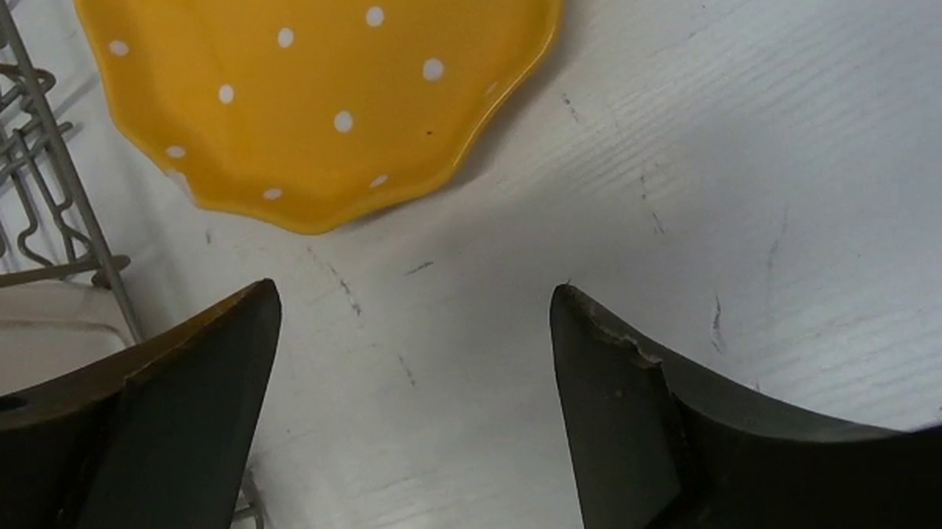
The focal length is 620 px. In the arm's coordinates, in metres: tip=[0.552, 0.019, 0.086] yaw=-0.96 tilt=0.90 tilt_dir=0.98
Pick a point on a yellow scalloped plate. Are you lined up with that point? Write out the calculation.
Yellow scalloped plate: at (311, 19)
Where the gripper would land, going straight down: (500, 269)
Error right in the picture ≈ -0.066 m
Error up in the picture ≈ 0.085 m
Picture right, in the arm's axes = (cos(yaw), sin(yaw)) = (cos(-0.96), sin(-0.96)) = (0.574, -0.819)
Picture up, in the arm's axes = (-sin(yaw), cos(yaw)) = (0.819, 0.574)
Move = error right * picture right + error up * picture up = -0.066 * (0.574, -0.819) + 0.085 * (0.819, 0.574) = (0.032, 0.103) m
Goal = tip + move = (0.552, 0.019) + (0.032, 0.103) = (0.584, 0.122) m
Distance to move = sqrt(0.032^2 + 0.103^2) = 0.108 m
Lined up (within 0.02 m)? 0.108 >= 0.02, so no
